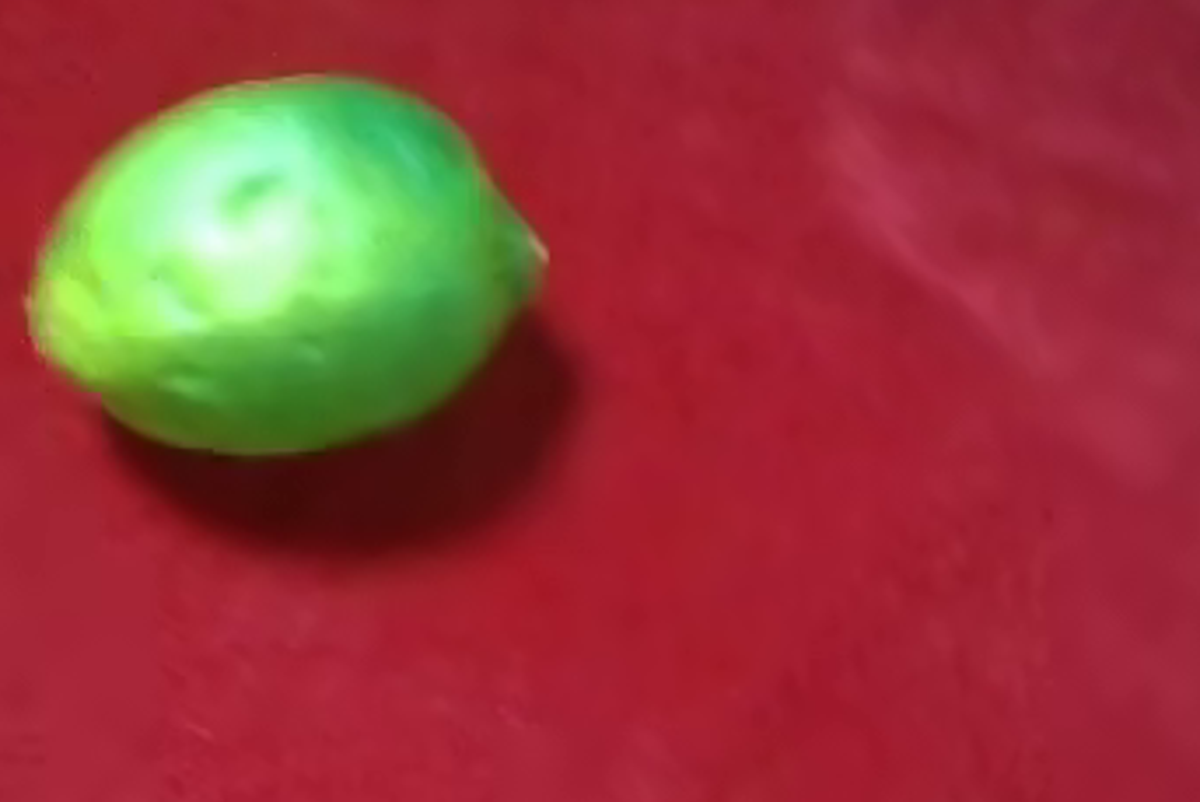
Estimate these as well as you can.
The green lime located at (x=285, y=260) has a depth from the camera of 36 cm.
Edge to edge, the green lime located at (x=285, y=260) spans 8 cm.
